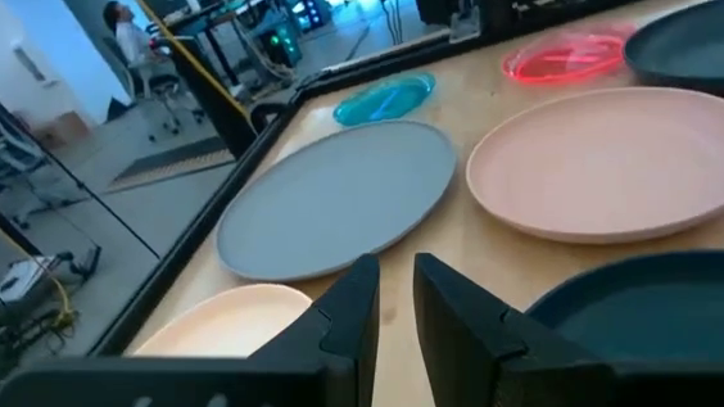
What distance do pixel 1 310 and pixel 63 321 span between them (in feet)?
1.391

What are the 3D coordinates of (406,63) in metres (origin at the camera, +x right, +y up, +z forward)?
(0.075, 0.239, 0.710)

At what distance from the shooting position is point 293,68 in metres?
4.340

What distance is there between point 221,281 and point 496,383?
379 millimetres

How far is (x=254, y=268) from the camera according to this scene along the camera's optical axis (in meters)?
0.377

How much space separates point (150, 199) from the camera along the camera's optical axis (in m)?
3.018

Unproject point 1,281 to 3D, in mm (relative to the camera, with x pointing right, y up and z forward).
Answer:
(-2169, -472, 2478)

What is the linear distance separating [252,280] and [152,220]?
2.675m

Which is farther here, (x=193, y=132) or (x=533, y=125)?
(x=193, y=132)

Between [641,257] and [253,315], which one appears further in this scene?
[253,315]

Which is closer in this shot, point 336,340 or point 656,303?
point 336,340

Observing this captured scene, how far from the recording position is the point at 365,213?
396 mm

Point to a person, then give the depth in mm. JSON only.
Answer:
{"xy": [122, 27], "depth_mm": 3544}

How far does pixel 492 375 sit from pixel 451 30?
75.7 cm

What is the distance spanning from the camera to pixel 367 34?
4.262m

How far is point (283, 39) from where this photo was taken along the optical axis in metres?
4.376

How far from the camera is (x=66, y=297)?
2.357 metres

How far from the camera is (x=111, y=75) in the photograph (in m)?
5.644
